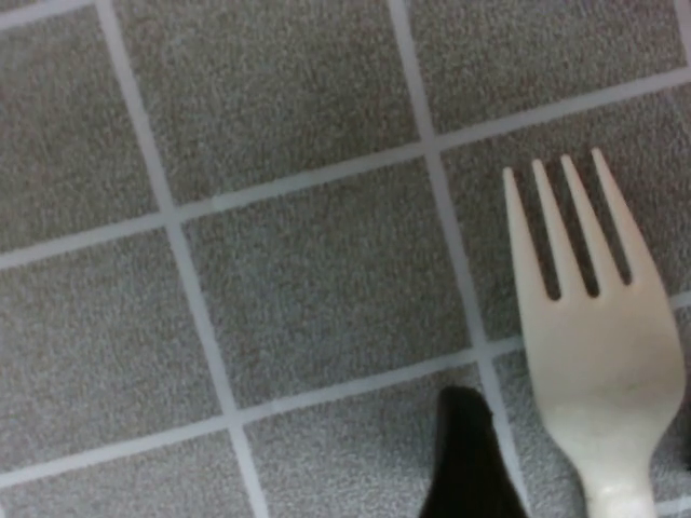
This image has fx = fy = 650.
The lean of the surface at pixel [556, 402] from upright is 63 deg.
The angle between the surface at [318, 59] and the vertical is 90 deg.
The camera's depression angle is 84 deg.
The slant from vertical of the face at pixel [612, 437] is 84 deg.
